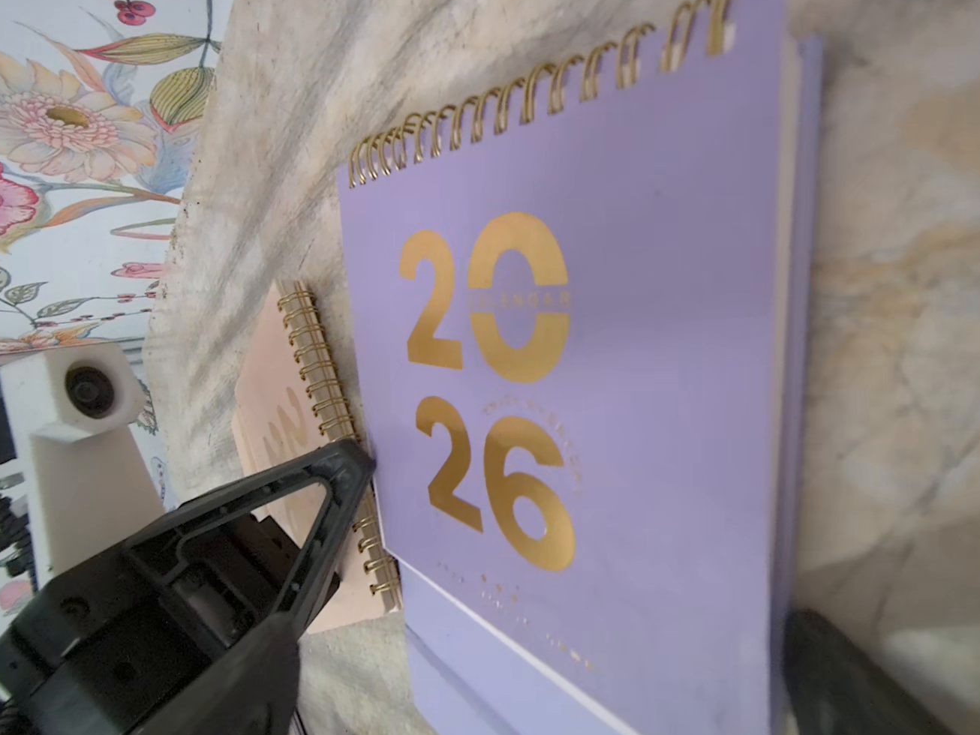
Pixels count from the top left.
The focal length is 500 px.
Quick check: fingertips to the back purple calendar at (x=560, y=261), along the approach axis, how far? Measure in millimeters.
The back purple calendar at (x=560, y=261): 42 mm.
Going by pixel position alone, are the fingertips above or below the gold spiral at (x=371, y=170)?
In the shot, the fingertips are below the gold spiral at (x=371, y=170).
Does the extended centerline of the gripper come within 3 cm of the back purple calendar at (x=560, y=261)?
no
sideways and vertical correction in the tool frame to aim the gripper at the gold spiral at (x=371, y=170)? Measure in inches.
Shift 2.2 in left and 2.7 in up.
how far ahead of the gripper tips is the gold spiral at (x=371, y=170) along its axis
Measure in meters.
0.104 m ahead.
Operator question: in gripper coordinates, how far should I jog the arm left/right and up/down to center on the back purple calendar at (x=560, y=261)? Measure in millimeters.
You'd move 3 mm right and 59 mm up.
